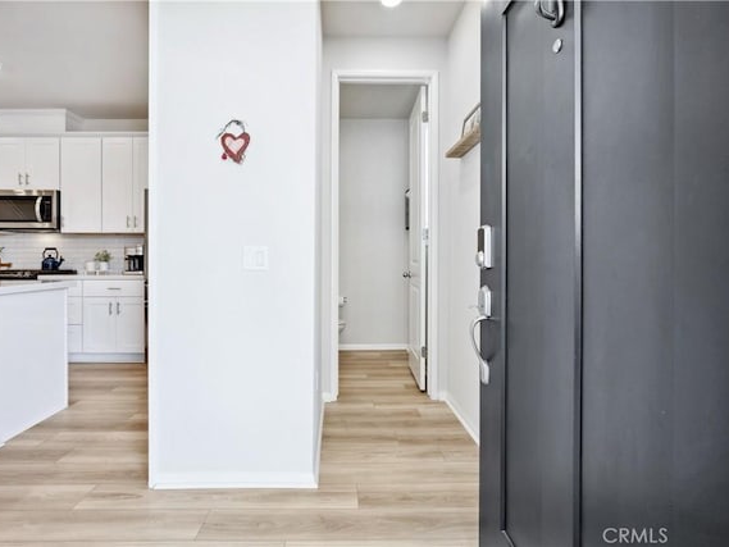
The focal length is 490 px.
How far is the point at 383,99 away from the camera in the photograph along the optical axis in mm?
4996

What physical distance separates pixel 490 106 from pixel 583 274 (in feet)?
2.06

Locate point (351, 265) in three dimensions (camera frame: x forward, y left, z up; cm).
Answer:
(575, 15, 9)

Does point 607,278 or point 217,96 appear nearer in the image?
point 607,278

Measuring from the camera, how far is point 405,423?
125 inches

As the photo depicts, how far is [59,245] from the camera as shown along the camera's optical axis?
17.8ft

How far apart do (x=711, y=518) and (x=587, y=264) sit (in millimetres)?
393

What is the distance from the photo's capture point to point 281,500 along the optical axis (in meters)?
2.13

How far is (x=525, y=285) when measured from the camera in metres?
1.07

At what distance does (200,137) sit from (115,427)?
196cm

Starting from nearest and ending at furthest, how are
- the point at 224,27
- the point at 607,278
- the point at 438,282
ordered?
the point at 607,278 → the point at 224,27 → the point at 438,282

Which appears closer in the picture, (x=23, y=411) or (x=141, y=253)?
(x=23, y=411)

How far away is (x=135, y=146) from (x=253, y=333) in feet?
12.4

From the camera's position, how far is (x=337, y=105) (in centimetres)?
364

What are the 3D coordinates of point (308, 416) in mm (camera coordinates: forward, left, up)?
(2275, 265, -670)

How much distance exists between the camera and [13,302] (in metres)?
2.87

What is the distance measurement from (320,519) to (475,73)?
2.51 metres

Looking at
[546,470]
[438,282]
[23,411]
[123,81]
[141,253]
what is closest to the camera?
[546,470]

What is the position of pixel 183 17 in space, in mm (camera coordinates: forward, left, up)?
(2193, 820, 1162)

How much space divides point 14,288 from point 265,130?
1879 millimetres

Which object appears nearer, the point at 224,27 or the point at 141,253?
the point at 224,27

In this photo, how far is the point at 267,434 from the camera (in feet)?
7.41

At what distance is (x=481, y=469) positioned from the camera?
1.37 metres
